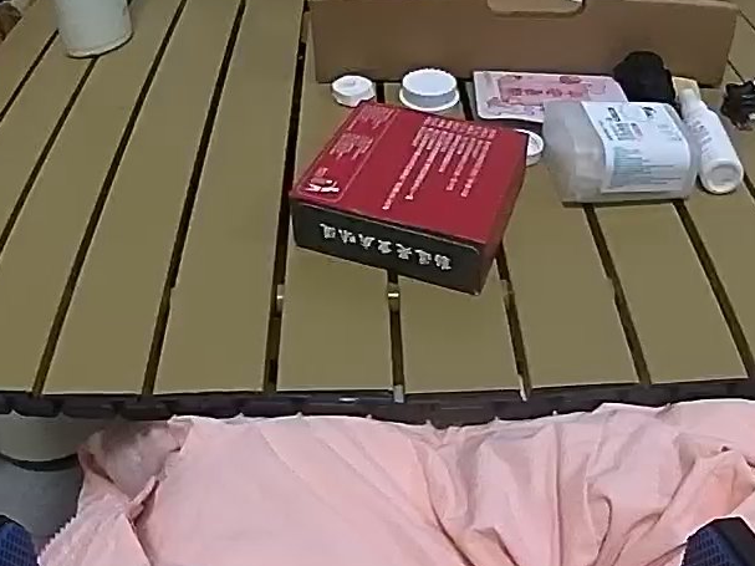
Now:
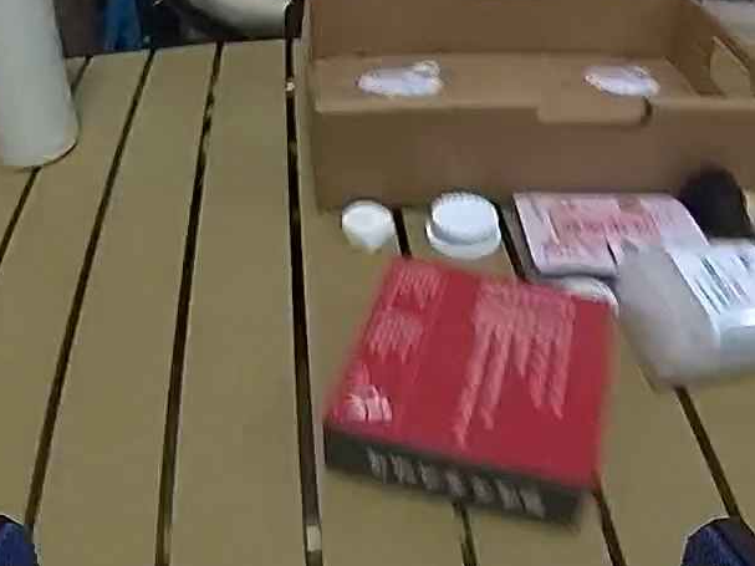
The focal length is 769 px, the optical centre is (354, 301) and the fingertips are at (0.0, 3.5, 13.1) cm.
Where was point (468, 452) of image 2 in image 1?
[390, 216]
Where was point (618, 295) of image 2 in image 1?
[543, 137]
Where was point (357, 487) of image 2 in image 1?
[315, 257]
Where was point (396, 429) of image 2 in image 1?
[338, 201]
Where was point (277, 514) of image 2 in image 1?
[254, 280]
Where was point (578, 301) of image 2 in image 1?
[499, 129]
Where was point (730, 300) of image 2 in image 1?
[626, 135]
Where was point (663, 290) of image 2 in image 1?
[572, 128]
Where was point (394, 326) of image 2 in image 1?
[351, 140]
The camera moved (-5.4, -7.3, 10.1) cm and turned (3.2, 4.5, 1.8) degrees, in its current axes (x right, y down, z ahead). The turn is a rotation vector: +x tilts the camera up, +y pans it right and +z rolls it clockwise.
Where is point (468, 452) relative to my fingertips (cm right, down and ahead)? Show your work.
Same point in image 1: (390, 216)
Lens distortion: small
Corrected for the turn = (390, 216) rotated by (-3.2, -4.5, -1.8) degrees = (328, 259)
Parallax in y = 259 − 452 = -193 px
Pixels from centre = 259 − 301 = -42 px
Depth = (focal length × move down − pixels from centre × move ahead) ÷ parallax = (769 × (-7.3) − (-42) × 10.1) ÷ (-193) = (-5613.7 − (-424.2)) ÷ (-193) = -5189.5 ÷ (-193) = 26.9 cm
Right of the camera ≈ 4.1 cm
Down from the camera ≈ 5.4 cm
Offset = (right, down, depth) − fingertips = (4.1, 5.4, 26.9) − (0.0, 3.5, 13.1) = (4.1, 1.9, 13.8) cm
Would closing now pinch that exact spot? no
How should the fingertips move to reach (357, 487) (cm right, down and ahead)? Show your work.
Same point in image 1: (315, 257)
Lens distortion: small
Corrected for the turn = (315, 257) rotated by (-3.2, -4.5, -1.8) degrees = (253, 302)
Parallax in y = 302 − 487 = -185 px
Pixels from centre = 302 − 301 = 1 px
Depth = (focal length × move down − pixels from centre × move ahead) ÷ parallax = (769 × (-7.3) − 1 × 10.1) ÷ (-185) = (-5613.7 − 10.1) ÷ (-185) = -5623.8 ÷ (-185) = 30.4 cm
Right of the camera = (x − centre x) × depth ÷ focal length = (357 − 354) × 30.4 ÷ 769 = 0.1 cm
Down from the camera = (y − centre y) × depth ÷ focal length = (487 − 301) × 30.4 ÷ 769 = 7.4 cm
Offset = (right, down, depth) − fingertips = (0.1, 7.4, 30.4) − (0.0, 3.5, 13.1) = (0.1, 3.9, 17.3) cm
Would closing now pinch that exact spot? no
